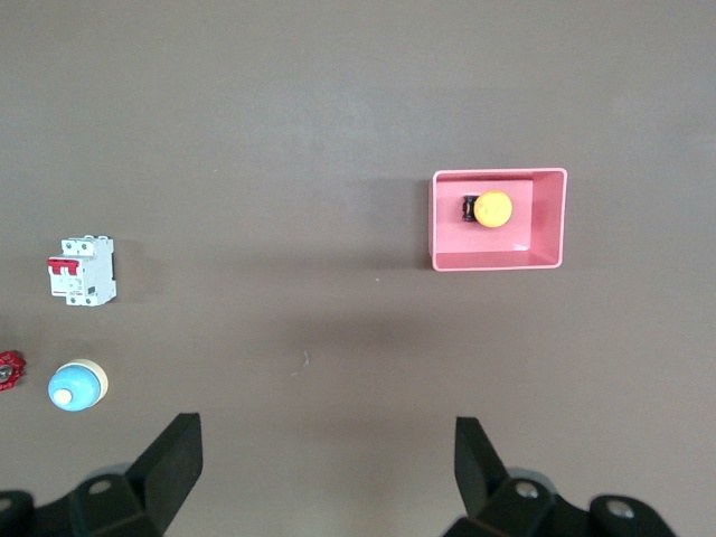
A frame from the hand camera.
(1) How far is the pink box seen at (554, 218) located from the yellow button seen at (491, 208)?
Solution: About 8.4 cm.
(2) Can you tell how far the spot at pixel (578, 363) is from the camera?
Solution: About 57.8 cm.
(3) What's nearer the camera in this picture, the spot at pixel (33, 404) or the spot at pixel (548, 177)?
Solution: The spot at pixel (548, 177).
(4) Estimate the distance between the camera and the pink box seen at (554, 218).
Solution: About 48.3 cm.
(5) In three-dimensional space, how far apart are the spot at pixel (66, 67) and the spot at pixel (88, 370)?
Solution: About 36.5 cm.
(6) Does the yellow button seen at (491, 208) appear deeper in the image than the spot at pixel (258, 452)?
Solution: No.
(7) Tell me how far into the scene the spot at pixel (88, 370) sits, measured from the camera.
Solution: About 54.5 cm.
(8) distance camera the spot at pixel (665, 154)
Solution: About 52.8 cm.
